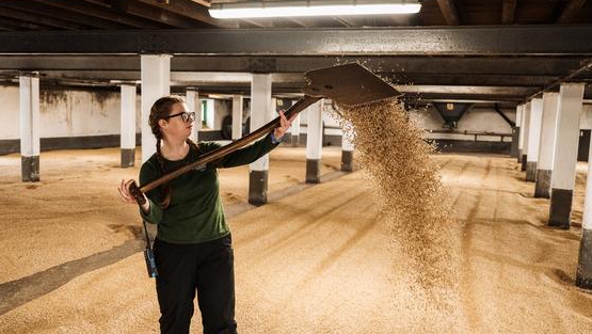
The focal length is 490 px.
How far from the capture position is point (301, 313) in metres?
4.05

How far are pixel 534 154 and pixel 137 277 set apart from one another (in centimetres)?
1282

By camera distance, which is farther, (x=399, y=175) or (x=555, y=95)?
(x=555, y=95)

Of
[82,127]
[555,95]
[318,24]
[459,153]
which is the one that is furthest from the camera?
[459,153]

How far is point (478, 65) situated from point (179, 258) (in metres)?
6.60

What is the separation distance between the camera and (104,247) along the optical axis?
5795mm

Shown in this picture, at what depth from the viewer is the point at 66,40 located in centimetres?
646

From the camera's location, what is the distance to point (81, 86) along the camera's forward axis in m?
18.9

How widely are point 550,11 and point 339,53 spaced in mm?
2246

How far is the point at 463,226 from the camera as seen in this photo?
775cm

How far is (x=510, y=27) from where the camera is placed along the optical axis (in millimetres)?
5236

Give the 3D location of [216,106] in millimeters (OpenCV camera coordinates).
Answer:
(-4535, -3443, 27511)

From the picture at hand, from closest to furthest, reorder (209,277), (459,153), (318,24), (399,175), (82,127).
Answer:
(209,277), (399,175), (318,24), (82,127), (459,153)

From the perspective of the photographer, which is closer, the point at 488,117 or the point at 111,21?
the point at 111,21

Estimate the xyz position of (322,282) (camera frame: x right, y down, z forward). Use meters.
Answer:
(0.27, 1.16, 4.87)

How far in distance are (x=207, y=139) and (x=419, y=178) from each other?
23.4 metres

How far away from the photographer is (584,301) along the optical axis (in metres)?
4.60

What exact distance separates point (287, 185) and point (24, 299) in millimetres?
8117

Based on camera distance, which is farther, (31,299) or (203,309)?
(31,299)

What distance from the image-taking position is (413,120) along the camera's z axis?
12.3 ft

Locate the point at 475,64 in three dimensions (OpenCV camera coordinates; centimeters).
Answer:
(280, -160, 760)

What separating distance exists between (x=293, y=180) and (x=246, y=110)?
18.5 metres

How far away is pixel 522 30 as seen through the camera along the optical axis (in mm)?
5205
